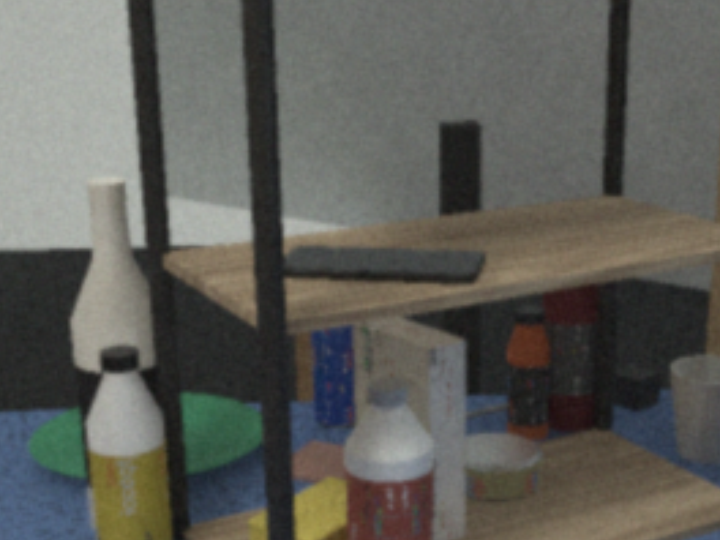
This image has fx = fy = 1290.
The scene depth at the surface at [361, 230] is 1.100 m.
The scene depth at the bottle at [129, 475] is 0.996 m.
The scene depth at the surface at [653, 538] is 1.050 m.
The scene depth at the surface at [555, 418] is 1.311 m.
The scene depth at the surface at [574, 312] is 1.276 m.
The scene depth at the surface at [317, 454] is 1.257 m.
The distance between the lens and the surface at [585, 486] is 1.154 m.
The camera's distance to the surface at [574, 456] comes out to 1.222 m.
